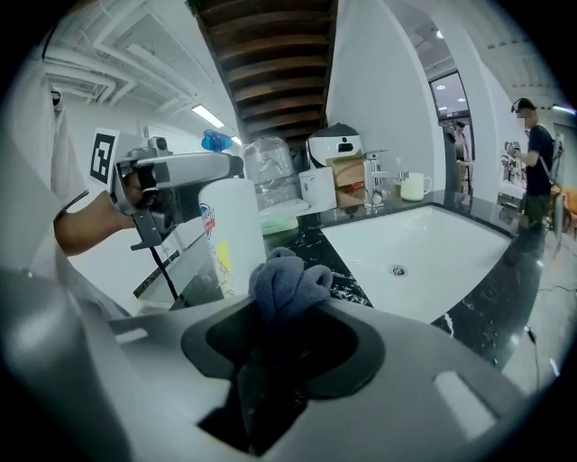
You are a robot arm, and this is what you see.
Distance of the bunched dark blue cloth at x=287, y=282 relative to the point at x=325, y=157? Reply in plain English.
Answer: The vector from the point at x=325, y=157 to the bunched dark blue cloth at x=287, y=282 has a length of 135.2 centimetres.
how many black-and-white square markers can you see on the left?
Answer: Just one
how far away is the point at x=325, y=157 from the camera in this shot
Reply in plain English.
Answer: The z-distance from the camera to the point at x=325, y=157 is 118.7 centimetres.
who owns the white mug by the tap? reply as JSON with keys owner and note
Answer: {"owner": null, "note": "can't tell who owns the mug from the photo"}
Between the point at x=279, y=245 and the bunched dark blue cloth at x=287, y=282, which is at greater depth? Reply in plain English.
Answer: Ranking the point at x=279, y=245 and the bunched dark blue cloth at x=287, y=282 by depth, the farther comes out as the point at x=279, y=245.
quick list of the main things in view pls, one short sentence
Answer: A dark cloth in the gripper, a white sink with a faucet, a black marbled counter, a white cylindrical container and a person in a cap.
